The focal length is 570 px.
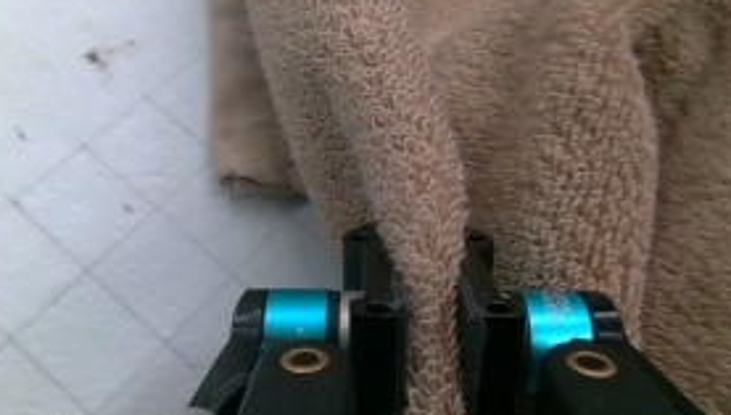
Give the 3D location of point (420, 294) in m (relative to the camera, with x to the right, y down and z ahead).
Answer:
(0.009, 0.013, 0.088)

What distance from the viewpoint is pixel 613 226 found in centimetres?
9.9

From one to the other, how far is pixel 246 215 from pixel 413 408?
2.63 inches

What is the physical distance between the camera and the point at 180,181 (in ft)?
0.435

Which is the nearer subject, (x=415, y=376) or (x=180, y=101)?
(x=415, y=376)

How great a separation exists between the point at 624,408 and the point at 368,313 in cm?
3.3

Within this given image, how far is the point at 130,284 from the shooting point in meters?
0.120

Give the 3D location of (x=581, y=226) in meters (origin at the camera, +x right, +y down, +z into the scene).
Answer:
(0.037, 0.003, 0.099)

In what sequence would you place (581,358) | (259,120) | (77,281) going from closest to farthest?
(581,358)
(77,281)
(259,120)

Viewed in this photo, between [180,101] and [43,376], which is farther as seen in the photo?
[180,101]

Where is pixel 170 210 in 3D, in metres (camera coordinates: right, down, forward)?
(-0.044, 0.001, 0.129)

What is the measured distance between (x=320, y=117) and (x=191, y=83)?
0.051 meters

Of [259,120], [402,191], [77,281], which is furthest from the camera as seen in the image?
[259,120]

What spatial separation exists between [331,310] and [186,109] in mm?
81

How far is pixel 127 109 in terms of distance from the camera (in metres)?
0.138

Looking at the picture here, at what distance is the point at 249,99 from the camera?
0.144m

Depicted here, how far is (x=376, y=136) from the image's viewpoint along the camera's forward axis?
0.321ft

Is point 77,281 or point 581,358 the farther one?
point 77,281

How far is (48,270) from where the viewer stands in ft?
0.388

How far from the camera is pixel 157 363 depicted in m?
0.114

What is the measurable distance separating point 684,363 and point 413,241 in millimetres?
53

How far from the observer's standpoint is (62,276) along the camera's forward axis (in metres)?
0.118

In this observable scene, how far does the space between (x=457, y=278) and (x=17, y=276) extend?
0.091 metres
